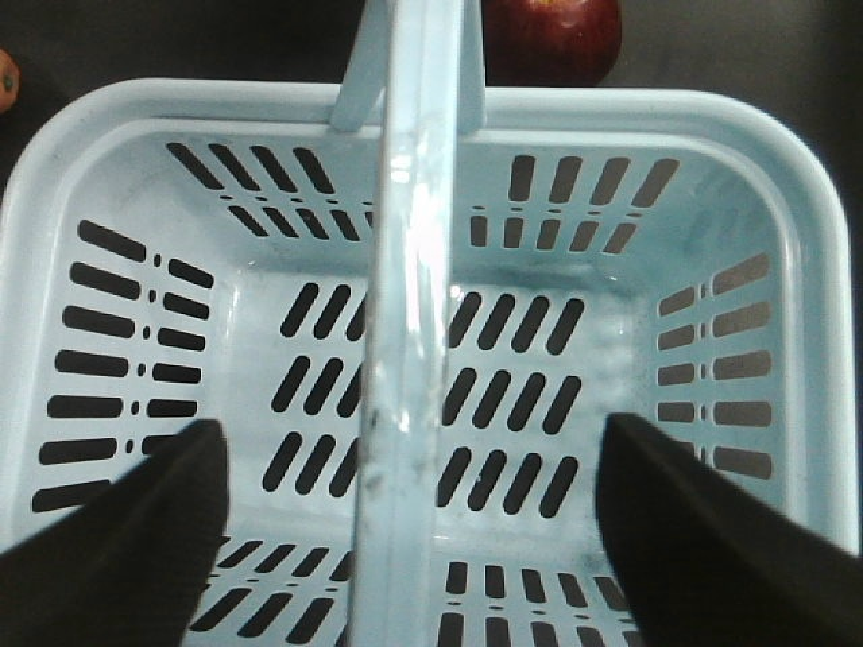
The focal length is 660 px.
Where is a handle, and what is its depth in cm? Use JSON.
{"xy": [409, 290], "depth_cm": 11.0}
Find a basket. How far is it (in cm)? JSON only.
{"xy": [642, 243], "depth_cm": 29.5}
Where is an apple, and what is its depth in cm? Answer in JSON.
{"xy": [553, 43], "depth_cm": 30.9}
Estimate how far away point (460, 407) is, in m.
0.353
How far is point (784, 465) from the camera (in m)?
0.201
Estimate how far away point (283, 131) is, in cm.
23.7
